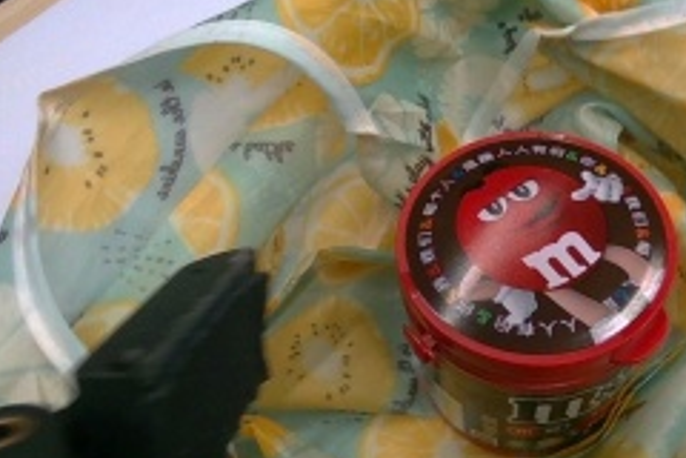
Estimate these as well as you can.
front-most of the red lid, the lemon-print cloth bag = red lid
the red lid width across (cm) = 6.1
